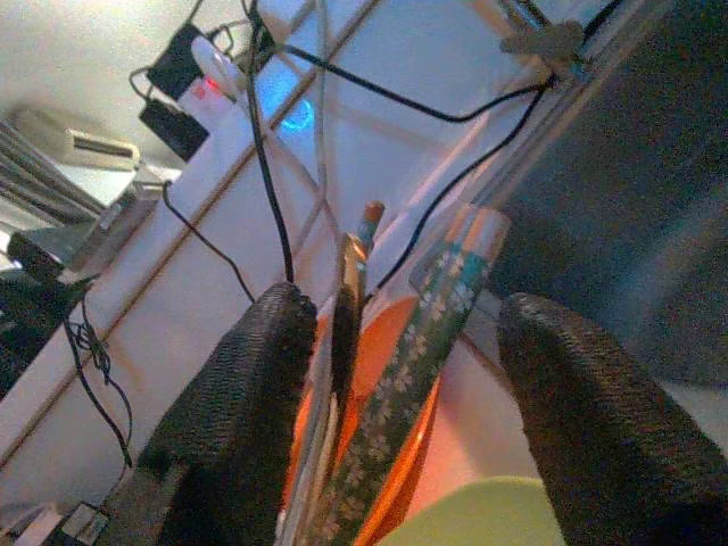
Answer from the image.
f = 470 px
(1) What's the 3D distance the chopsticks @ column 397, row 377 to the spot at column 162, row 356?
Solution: 445 mm
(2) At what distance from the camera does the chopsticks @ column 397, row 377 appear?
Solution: 101 mm
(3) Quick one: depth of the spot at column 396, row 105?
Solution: 450 mm
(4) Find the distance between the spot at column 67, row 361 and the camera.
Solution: 475 mm
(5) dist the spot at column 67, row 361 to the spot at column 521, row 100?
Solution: 531 mm
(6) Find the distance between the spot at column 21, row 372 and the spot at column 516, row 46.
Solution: 617 mm
